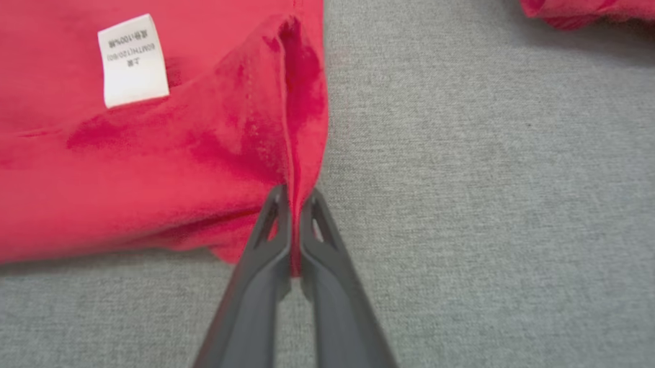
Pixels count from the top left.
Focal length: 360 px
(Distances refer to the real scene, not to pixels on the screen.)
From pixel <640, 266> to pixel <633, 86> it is 10.1 centimeters.
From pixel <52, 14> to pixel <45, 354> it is 18.9 centimeters.
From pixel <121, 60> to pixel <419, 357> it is 15.6 centimeters.
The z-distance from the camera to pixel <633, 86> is 19.4 centimeters.
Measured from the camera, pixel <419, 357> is 12.9 centimeters away.
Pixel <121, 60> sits 12.9 centimeters from the camera.
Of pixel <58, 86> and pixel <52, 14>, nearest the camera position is pixel <58, 86>.
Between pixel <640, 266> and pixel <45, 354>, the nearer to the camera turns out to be pixel <45, 354>.
